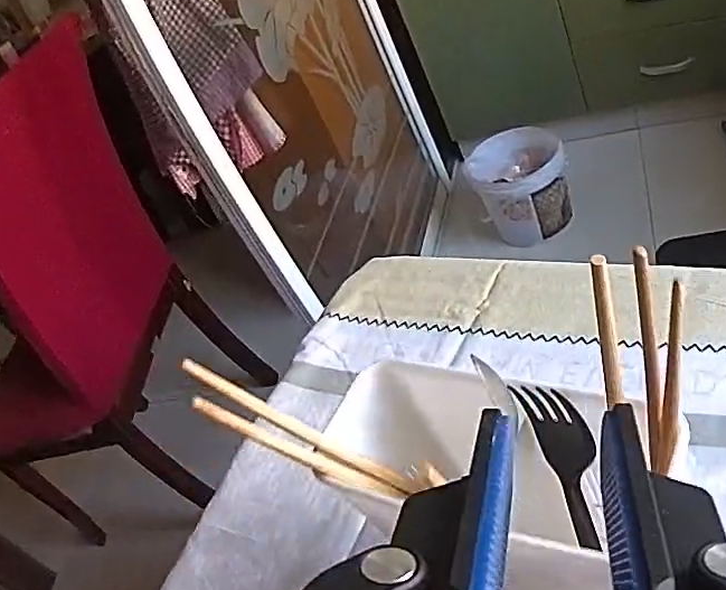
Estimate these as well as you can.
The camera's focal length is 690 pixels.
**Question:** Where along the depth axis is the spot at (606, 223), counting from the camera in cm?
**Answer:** 159

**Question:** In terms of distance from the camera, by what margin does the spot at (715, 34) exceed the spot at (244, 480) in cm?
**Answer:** 98

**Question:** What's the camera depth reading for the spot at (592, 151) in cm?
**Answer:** 179

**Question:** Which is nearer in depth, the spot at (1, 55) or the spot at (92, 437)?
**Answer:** spot at (92, 437)

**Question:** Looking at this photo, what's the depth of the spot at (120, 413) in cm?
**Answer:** 123

